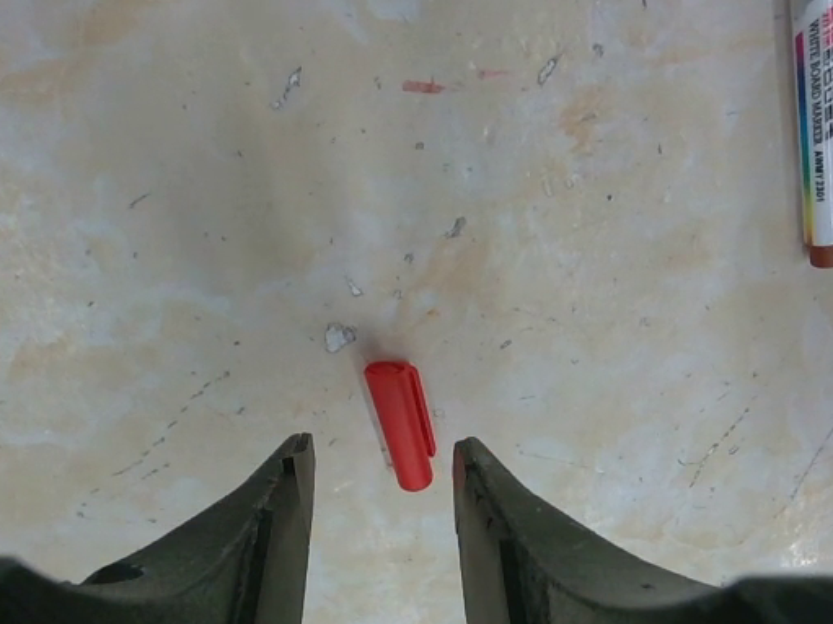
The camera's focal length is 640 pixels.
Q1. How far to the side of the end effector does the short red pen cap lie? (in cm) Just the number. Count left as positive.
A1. -0.5

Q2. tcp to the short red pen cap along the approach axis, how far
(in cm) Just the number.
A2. 2.4

